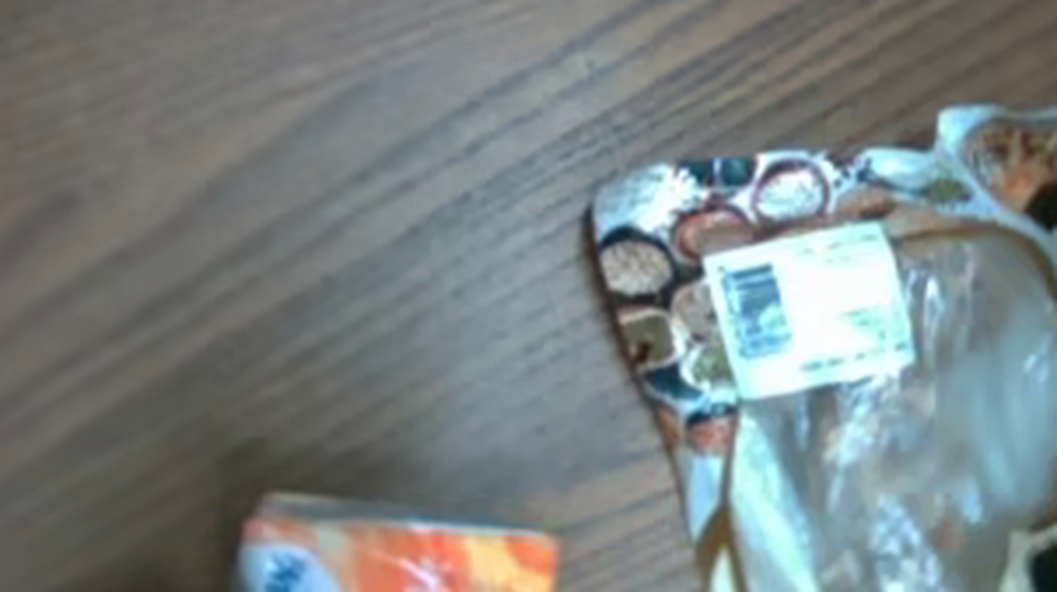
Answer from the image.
Input: In the real world, how wide is the white barcode sticker at (813, 324)? A rough figure will do.
Output: about 49 mm
Input: distance camera the white barcode sticker at (813, 324)
A rough figure will do.
Output: about 299 mm
